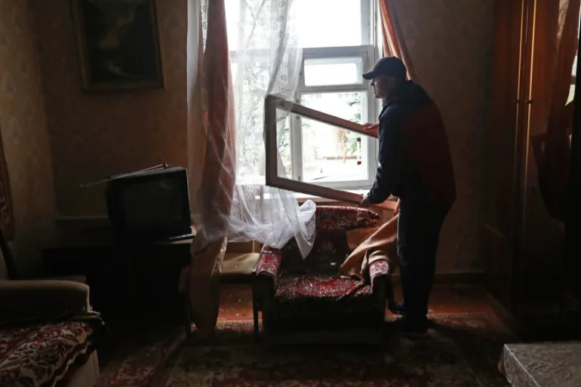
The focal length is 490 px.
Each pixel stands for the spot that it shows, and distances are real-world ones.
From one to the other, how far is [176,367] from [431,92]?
2.41m

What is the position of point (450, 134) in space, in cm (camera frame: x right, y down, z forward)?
(112, -41, 346)

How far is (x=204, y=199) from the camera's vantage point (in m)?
2.94

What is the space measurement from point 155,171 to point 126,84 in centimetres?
80

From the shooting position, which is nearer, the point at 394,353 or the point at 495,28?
the point at 394,353

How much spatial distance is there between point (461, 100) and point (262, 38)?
1.49m

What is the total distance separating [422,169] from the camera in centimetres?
264

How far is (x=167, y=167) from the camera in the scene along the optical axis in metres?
3.30

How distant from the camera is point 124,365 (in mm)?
2639

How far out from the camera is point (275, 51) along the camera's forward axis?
2.81 meters

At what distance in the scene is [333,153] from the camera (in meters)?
3.68

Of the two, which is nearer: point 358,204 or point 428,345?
point 428,345

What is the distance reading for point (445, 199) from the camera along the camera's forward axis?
8.80ft

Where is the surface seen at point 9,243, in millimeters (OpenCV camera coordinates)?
(-1755, 312, 3103)

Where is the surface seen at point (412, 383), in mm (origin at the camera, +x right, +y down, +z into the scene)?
(591, 922, 2377)

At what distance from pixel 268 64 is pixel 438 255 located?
185 centimetres

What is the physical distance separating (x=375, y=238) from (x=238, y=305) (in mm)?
1074

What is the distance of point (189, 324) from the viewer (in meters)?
2.89

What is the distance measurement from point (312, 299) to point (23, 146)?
217 centimetres

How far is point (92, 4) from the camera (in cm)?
340

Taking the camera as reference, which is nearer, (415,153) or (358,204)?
(415,153)
